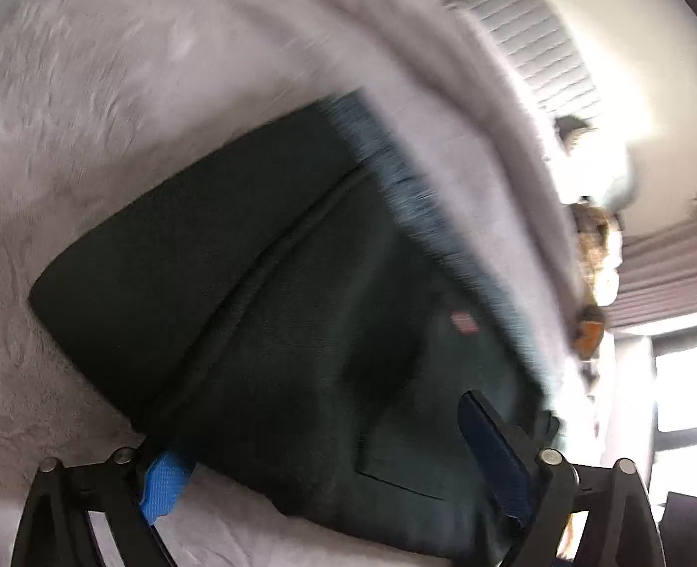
What's the as-the-crow-flies distance from the surface at (124, 237) to the surface at (447, 385) in m? Just the number.
0.152
Distance of the surface at (397, 230) from the lens in m? Just the number.
0.143
how far the surface at (397, 230) from the surface at (540, 218)
Use m. Just the number.
0.314
Where along the depth axis is the surface at (145, 204), counting from the camera in m? Just the number.
0.073
How far is the surface at (145, 204) to the surface at (497, 227) in m? Just the number.
0.258
Of the two, the surface at (497, 227) and the surface at (161, 150), which is closest to the camera?
surface at (161, 150)
Tell me how far into the scene the surface at (540, 218) sits, measured from the camera. Use m. Just the number.
0.344
